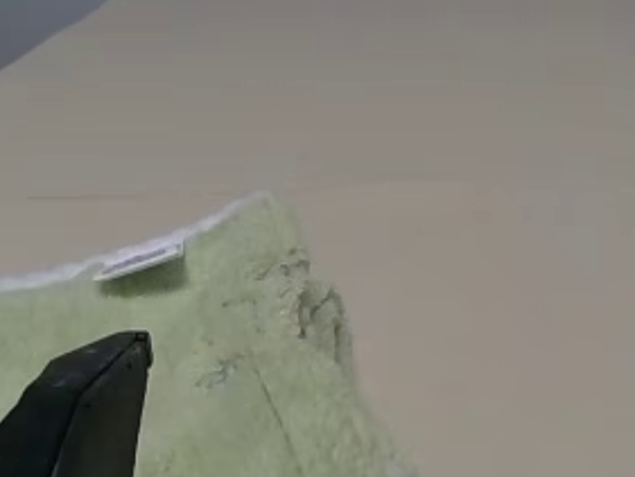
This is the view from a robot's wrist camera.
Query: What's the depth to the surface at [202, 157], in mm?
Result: The camera is 485mm from the surface at [202, 157].
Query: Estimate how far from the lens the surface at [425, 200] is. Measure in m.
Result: The camera is 0.414m from the surface at [425, 200].
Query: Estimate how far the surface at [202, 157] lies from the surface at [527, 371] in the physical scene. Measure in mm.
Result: 255mm or so.
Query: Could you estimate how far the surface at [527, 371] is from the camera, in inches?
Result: Roughly 11.1in.
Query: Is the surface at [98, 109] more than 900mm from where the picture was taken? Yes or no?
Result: no
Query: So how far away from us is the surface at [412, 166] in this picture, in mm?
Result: It's about 455mm away.
